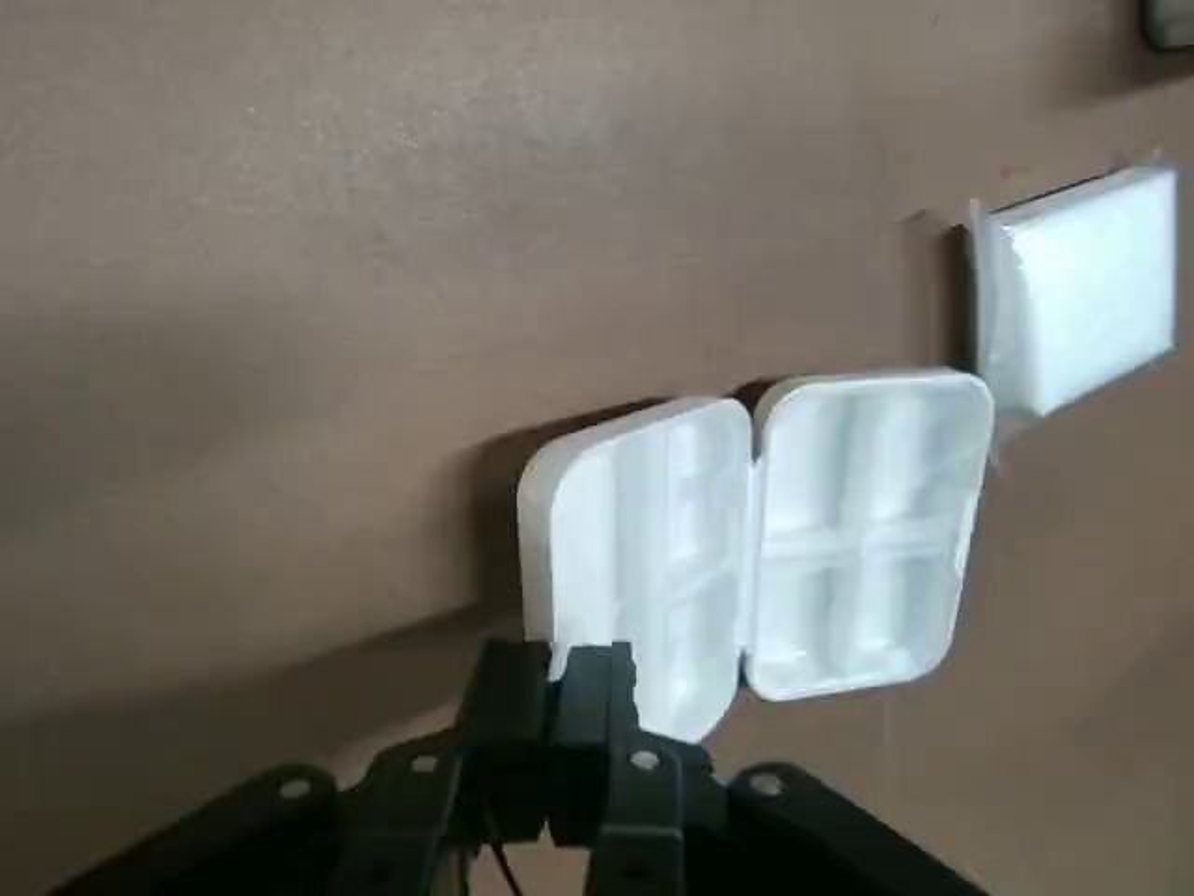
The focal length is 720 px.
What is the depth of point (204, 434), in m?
0.15
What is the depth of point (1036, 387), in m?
0.25
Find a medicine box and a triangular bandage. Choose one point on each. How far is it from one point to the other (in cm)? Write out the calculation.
Medicine box: pixel (763, 540), depth: about 22.5 cm
Triangular bandage: pixel (1079, 290), depth: about 25.0 cm
Offset across the image: about 14.3 cm
Depth offset = 25.0 - 22.5 = 2.5 cm
Distance = sqrt(offset across the image^2 + depth offset^2) = sqrt(14.3^2 + 2.5^2) = 14.5 cm
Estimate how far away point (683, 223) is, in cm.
19.7
